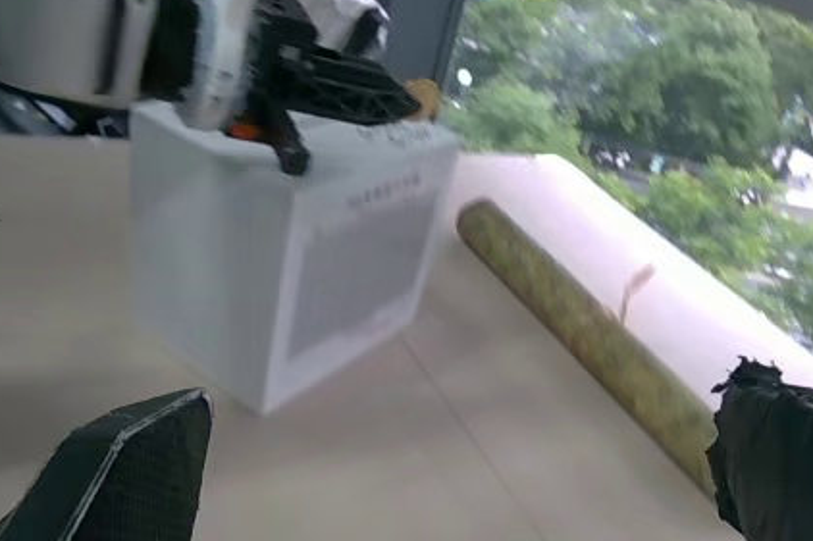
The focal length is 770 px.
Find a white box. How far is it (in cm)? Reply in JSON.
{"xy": [272, 274], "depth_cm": 38.8}
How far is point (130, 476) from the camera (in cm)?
7.6
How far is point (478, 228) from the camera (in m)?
0.63
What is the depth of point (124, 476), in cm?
7.5
